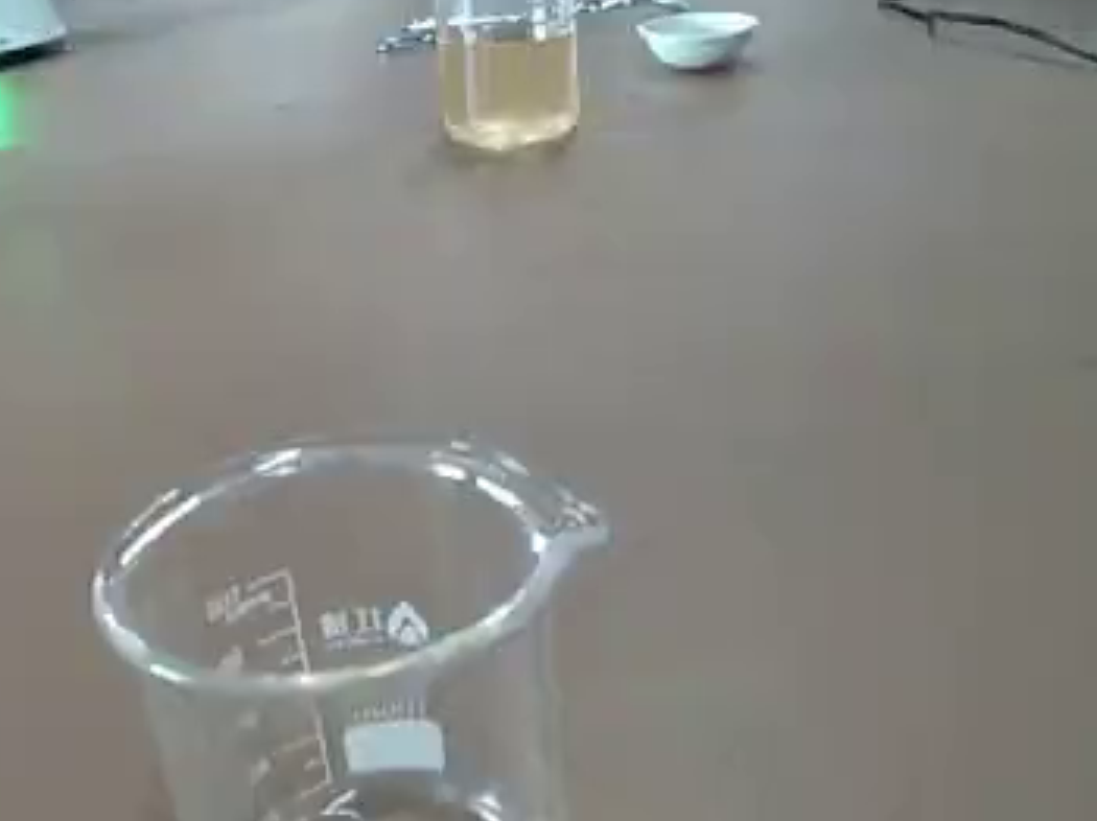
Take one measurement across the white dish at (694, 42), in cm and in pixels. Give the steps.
Actual size ≈ 5.6 cm
Edge pixels: (647, 42), (747, 42)
Size in the image = 747 − 647 = 100 px
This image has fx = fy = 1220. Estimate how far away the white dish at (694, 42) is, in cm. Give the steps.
Distance = focal length × actual size ÷ size in the image = 1220 × 5.6 ÷ 100 = 68.3 cm
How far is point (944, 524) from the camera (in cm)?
26.7
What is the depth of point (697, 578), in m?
0.260
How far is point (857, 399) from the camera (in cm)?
32.3
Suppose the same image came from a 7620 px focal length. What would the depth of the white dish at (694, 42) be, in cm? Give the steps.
Distance = focal length × actual size ÷ size in the image = 7620 × 5.6 ÷ 100 = 426.7 cm
